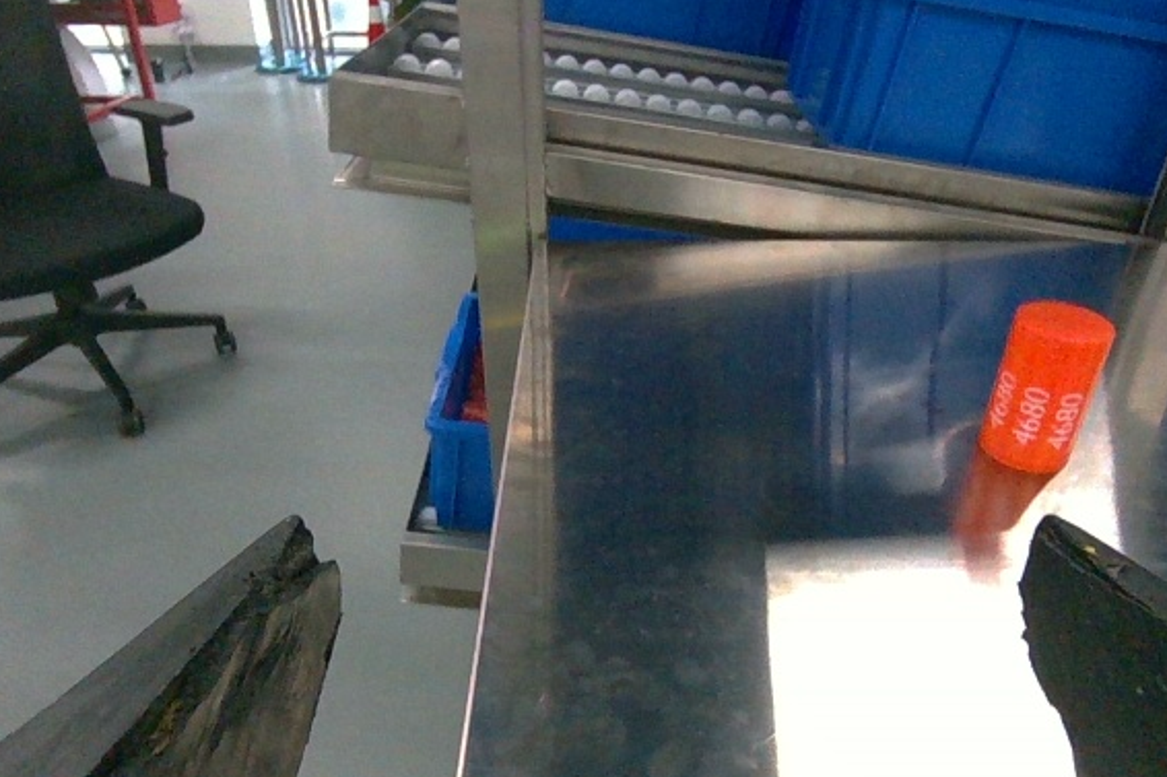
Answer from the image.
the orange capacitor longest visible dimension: 0.09 meters
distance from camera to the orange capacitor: 0.41 meters
